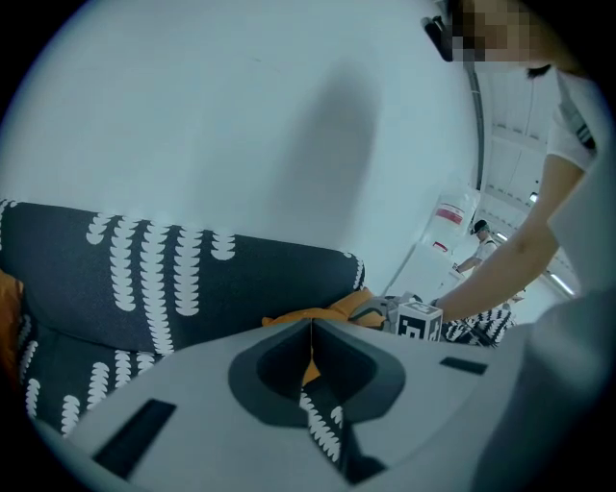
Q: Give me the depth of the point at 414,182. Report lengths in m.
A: 0.56m.
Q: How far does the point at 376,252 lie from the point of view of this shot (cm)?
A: 64cm.
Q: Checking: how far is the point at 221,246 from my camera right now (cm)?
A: Around 27cm.
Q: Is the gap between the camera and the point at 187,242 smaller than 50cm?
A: yes
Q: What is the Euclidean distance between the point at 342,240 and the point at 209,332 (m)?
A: It's about 0.46m.
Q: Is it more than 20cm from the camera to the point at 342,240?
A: yes
